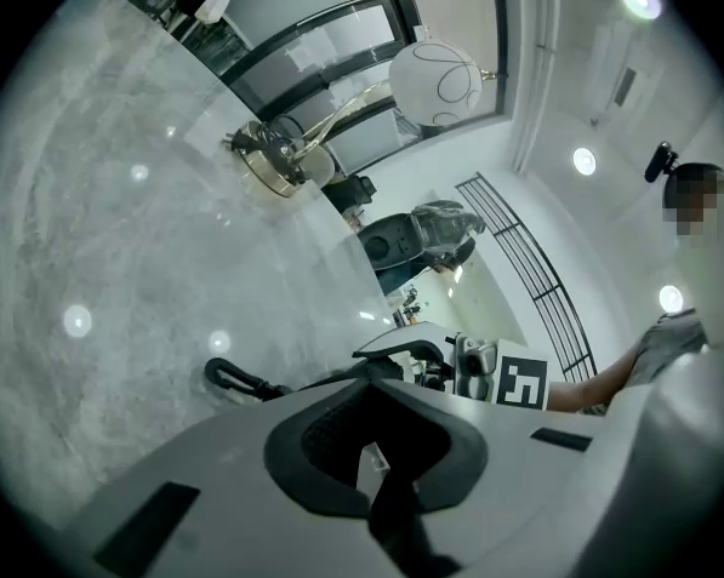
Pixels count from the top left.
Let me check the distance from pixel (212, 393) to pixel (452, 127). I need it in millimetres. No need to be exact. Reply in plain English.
Going straight from pixel (212, 393) to pixel (452, 127) covers 4405 millimeters.
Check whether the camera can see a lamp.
Yes.
